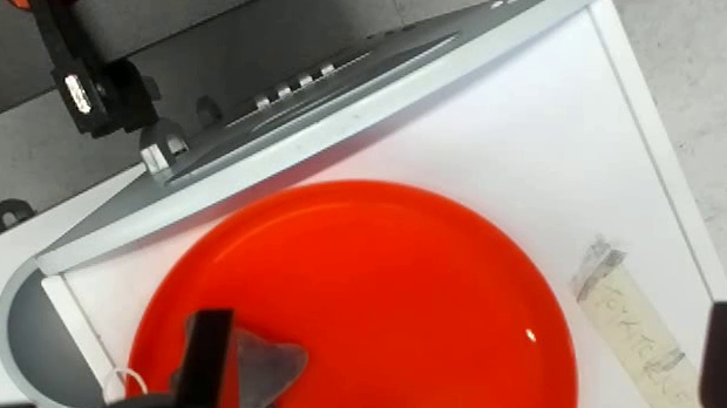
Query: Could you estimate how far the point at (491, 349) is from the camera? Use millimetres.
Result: 358 mm.
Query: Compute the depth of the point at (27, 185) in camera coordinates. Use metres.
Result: 1.154 m.
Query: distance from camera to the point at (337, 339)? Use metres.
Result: 0.356 m.
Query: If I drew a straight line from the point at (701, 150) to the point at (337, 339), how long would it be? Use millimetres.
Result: 979 mm.
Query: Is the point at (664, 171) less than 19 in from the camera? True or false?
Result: True.
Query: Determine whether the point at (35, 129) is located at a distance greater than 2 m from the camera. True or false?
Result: False.
